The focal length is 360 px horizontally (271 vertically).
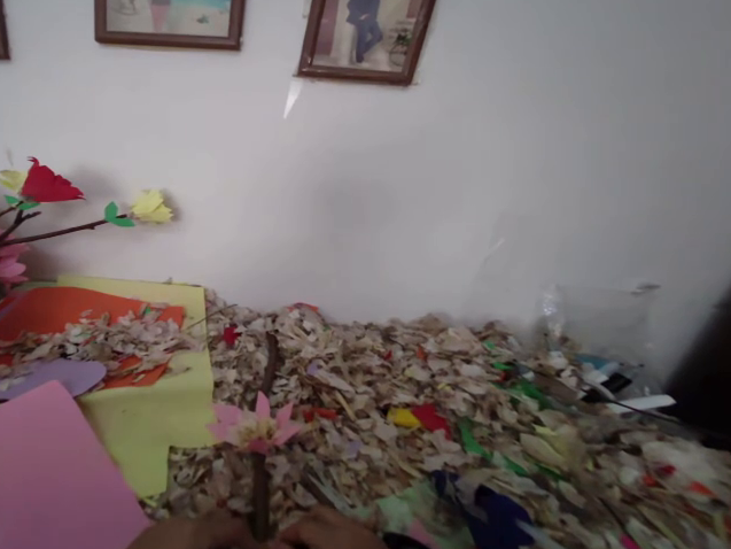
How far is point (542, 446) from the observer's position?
52.6 centimetres

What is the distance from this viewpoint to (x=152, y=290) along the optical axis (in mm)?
554

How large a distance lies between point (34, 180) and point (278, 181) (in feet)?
1.100

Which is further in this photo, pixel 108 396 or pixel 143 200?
pixel 143 200

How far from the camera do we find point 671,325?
0.776 m

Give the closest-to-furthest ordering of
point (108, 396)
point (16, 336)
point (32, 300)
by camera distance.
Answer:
point (108, 396) → point (16, 336) → point (32, 300)

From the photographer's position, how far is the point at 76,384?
1.181ft

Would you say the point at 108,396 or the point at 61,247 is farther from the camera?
the point at 61,247

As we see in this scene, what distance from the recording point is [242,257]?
582 mm

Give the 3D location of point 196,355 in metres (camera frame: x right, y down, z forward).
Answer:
(-0.229, 0.153, 0.494)

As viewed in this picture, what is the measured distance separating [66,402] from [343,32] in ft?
2.161

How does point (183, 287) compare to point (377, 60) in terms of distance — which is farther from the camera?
point (183, 287)

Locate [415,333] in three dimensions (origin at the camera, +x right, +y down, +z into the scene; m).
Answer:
(0.072, 0.124, 0.700)

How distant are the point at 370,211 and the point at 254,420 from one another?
15.70 inches

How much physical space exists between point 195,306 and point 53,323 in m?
0.216

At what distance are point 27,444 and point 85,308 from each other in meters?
0.267

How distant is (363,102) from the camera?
491mm

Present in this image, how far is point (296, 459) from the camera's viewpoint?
417 mm

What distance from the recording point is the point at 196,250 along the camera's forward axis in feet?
1.814

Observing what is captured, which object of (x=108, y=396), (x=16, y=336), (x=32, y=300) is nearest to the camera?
(x=108, y=396)

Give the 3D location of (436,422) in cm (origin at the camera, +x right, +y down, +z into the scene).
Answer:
(7.1, 22.3, 52.7)

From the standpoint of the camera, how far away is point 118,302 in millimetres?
522

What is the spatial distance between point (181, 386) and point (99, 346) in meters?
0.154
